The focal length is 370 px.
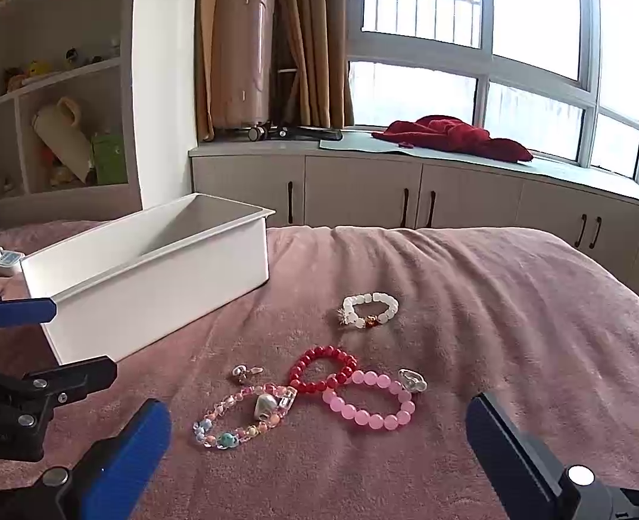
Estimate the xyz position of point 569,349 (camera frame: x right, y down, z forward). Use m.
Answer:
(0.263, 0.087, 0.312)

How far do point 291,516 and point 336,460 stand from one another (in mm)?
58

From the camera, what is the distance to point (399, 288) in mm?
446

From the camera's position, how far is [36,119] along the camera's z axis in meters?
0.699

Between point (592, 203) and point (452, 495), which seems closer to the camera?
point (452, 495)

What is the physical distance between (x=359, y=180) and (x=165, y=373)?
2.902 ft

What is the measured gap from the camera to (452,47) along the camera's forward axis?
4.594 ft

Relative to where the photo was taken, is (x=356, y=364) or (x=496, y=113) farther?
(x=496, y=113)

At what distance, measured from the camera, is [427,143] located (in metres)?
1.247

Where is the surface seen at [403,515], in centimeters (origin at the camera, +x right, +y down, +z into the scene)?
(5.4, 15.9, 18.6)

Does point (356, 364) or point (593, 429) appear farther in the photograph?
point (356, 364)

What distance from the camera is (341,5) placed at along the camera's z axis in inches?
48.27

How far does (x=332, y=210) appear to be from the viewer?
112.8 cm

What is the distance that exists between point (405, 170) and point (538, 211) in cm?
49.4

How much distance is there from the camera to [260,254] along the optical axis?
1.483 feet

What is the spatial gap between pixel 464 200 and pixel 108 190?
1.014m

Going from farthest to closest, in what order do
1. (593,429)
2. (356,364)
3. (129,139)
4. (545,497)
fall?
(129,139)
(356,364)
(593,429)
(545,497)

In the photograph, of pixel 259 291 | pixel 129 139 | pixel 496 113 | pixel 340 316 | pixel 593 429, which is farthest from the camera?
pixel 496 113

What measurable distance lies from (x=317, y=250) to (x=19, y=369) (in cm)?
44.6

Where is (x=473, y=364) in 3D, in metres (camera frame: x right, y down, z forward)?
(0.145, 0.095, 0.312)

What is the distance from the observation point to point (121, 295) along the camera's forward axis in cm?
31.7

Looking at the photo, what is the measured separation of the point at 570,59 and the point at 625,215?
958mm

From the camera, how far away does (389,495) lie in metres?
0.202
